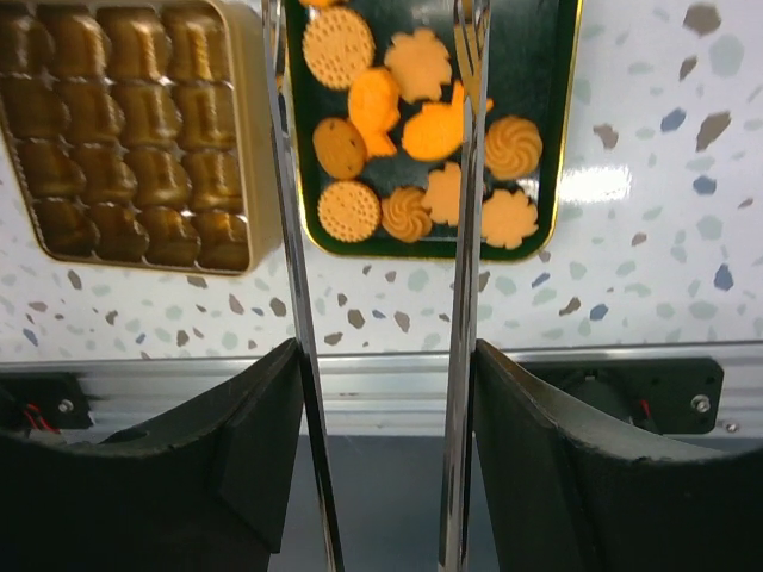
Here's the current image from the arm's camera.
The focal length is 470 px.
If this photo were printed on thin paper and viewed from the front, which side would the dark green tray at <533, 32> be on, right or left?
Right

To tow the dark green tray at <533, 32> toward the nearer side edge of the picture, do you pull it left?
No

